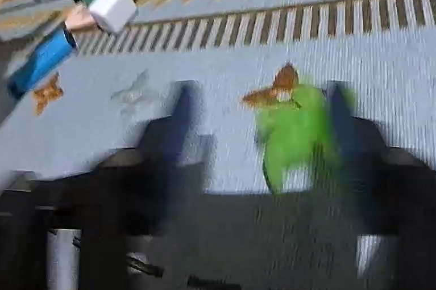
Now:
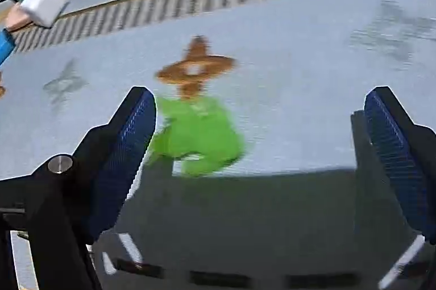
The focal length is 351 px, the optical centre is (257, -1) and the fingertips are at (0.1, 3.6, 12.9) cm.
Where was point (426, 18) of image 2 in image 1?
out of view
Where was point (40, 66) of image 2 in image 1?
[107, 73]
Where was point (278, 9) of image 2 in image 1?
[366, 46]
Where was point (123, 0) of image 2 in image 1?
[203, 18]
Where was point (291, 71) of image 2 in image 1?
[379, 106]
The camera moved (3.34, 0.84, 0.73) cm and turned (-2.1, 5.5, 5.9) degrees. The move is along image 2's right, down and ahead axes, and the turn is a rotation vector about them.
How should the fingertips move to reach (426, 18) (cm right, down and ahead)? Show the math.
Match in image 1: out of view, so can't triangulate
Estimated depth: about 15.1 cm
Right of the camera: about 8.0 cm
Down from the camera: about 0.9 cm
From the fingertips = (right, down, depth) - fingertips = (8.0, 0.9, 15.1) - (0.1, 3.6, 12.9) = (7.9, -2.7, 2.2) cm
Between the fingers? no
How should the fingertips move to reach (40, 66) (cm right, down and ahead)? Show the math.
Match in image 1: (107, 73)
Lens distortion: too large to triangulate
Estimated depth: about 22.3 cm
Right of the camera: about -16.2 cm
Down from the camera: about 5.0 cm
From the fingertips = (right, down, depth) - fingertips = (-16.2, 5.0, 22.3) - (0.1, 3.6, 12.9) = (-16.3, 1.4, 9.4) cm
Between the fingers? no
